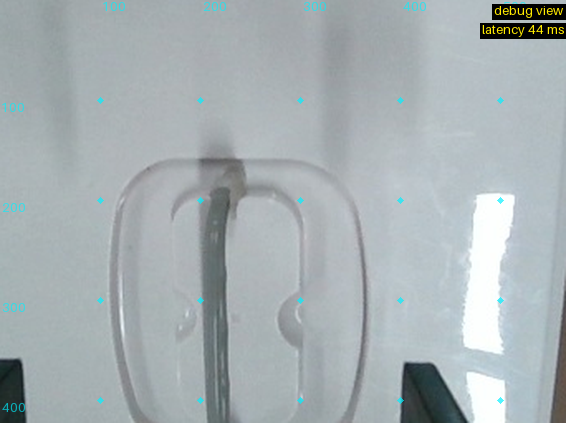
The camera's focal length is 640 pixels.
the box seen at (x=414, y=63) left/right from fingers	6.4 cm right
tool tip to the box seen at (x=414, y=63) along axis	5.8 cm
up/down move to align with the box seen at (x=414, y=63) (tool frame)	8.8 cm up
